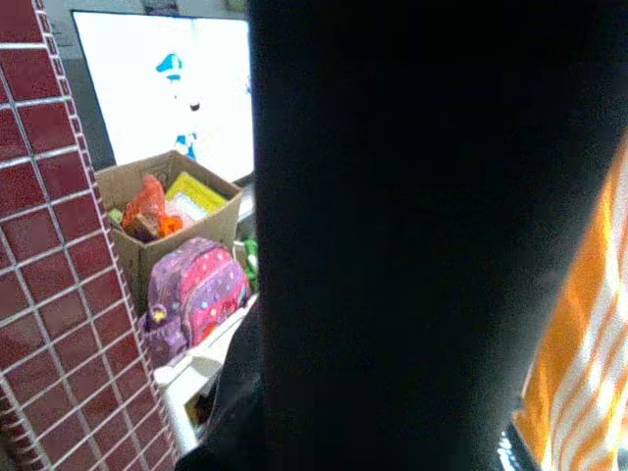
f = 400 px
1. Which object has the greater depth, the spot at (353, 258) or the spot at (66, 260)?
When the spot at (353, 258) and the spot at (66, 260) are compared by camera distance, the farther is the spot at (66, 260).
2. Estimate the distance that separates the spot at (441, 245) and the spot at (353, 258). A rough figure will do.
Measured point to point, the spot at (441, 245) and the spot at (353, 258) are 0.01 m apart.
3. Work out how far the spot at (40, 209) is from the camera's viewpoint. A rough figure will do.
Looking through the camera, the spot at (40, 209) is about 0.41 m away.
